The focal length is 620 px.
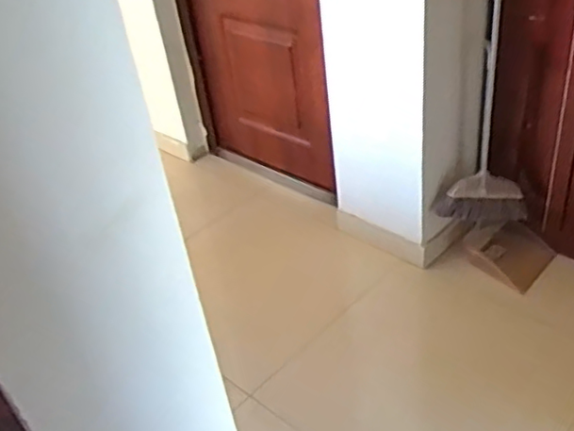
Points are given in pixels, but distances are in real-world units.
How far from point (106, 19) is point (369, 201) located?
5.784 ft

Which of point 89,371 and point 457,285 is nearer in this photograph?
point 89,371

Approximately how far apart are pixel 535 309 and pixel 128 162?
1.71 metres

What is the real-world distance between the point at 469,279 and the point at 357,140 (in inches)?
24.89

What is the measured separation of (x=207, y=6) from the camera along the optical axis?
2.33 m

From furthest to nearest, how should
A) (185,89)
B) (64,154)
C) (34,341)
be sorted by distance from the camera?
(185,89) → (34,341) → (64,154)

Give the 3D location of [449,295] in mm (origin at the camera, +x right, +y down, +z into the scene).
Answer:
(567, 280, 2119)

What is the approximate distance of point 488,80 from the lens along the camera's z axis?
1859mm

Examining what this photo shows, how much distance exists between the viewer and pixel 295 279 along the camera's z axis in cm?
218.1

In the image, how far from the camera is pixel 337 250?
2311 mm

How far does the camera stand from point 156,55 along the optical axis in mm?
2554

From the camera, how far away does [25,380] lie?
701 millimetres

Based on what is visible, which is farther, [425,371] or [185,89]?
[185,89]

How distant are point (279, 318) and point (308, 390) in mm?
265

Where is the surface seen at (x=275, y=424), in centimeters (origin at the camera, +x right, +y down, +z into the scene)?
(-2.9, 58.3, 171.7)

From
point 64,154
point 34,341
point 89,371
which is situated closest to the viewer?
point 64,154

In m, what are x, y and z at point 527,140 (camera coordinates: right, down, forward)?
(0.827, -0.258, 2.083)

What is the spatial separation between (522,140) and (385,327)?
2.612ft

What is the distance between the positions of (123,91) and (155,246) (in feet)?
0.63

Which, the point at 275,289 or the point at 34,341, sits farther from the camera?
the point at 275,289

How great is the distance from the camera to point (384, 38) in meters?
2.11

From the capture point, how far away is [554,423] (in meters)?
1.64

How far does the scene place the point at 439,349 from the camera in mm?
1956
